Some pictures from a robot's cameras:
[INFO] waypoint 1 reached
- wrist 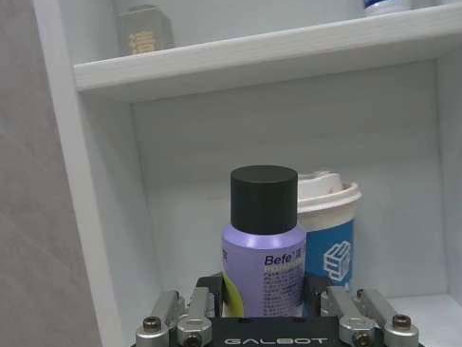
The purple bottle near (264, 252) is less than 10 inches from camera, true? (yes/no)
yes

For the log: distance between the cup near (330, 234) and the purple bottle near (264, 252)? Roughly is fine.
The estimated distance from the purple bottle near (264, 252) to the cup near (330, 234) is 3 inches.

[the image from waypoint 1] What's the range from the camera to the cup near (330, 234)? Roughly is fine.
Measured from the camera, the cup near (330, 234) is 10 inches away.

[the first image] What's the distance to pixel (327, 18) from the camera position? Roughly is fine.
The range from the camera to pixel (327, 18) is 12 inches.

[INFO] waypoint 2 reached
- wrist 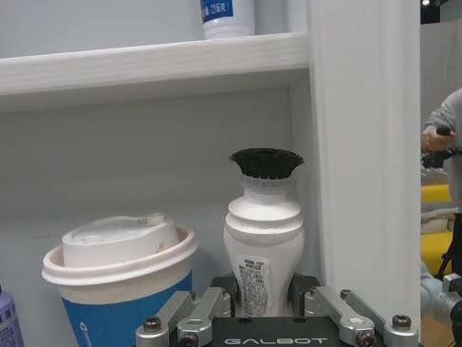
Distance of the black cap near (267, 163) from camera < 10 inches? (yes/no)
yes

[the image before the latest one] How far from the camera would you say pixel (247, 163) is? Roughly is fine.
Pixel (247, 163) appears at a camera distance of 13 inches.

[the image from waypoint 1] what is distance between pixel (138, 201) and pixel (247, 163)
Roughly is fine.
Measured point to point, pixel (138, 201) and pixel (247, 163) are 4 inches apart.

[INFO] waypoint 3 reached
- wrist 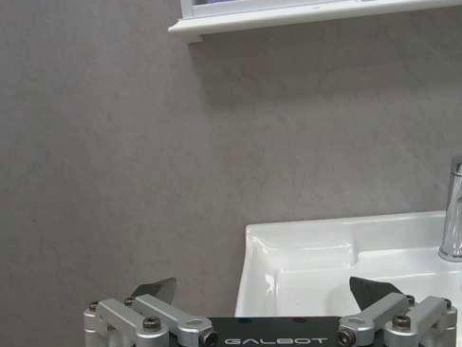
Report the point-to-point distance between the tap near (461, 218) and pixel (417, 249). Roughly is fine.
distance from the tap near (461, 218) to pixel (417, 249) is roughly 4 inches

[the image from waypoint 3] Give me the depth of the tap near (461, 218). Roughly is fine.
The distance from the camera to the tap near (461, 218) is 26 inches.

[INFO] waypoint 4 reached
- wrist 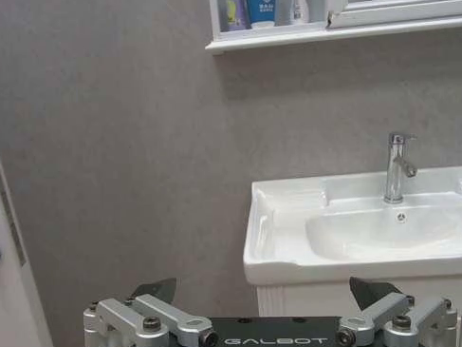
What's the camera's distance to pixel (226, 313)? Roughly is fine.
The estimated depth of pixel (226, 313) from the camera is 49 inches.

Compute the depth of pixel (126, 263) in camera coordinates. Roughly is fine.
The distance between the lens and pixel (126, 263) is 49 inches.

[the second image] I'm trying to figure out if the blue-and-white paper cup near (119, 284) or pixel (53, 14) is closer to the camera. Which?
Of pixel (53, 14) and the blue-and-white paper cup near (119, 284), the one nearer the lens is the blue-and-white paper cup near (119, 284).

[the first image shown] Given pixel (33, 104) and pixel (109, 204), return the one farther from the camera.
When pixel (33, 104) and pixel (109, 204) are compared by camera distance, the farther is pixel (33, 104).

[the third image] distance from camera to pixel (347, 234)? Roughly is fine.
Measured from the camera, pixel (347, 234) is 29 inches away.

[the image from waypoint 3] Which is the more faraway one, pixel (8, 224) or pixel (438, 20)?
Looking at pixel (8, 224) and pixel (438, 20), the one further back is pixel (8, 224).

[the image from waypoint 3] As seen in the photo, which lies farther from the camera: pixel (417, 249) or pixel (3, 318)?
Between pixel (417, 249) and pixel (3, 318), the one lying at greater depth is pixel (3, 318).

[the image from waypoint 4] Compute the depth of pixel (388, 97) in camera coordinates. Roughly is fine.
The distance between the lens and pixel (388, 97) is 41 inches.

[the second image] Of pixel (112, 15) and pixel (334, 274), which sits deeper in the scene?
Checking pixel (112, 15) against pixel (334, 274), the farther from the camera turns out to be pixel (112, 15).

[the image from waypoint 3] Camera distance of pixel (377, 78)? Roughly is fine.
The distance between the lens and pixel (377, 78) is 27 inches.

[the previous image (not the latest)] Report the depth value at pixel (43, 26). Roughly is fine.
Pixel (43, 26) lies at roughly 29 inches from the camera.

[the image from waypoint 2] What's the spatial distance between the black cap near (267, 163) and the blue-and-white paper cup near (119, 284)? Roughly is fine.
The real-world distance between the black cap near (267, 163) and the blue-and-white paper cup near (119, 284) is approximately 4 inches.

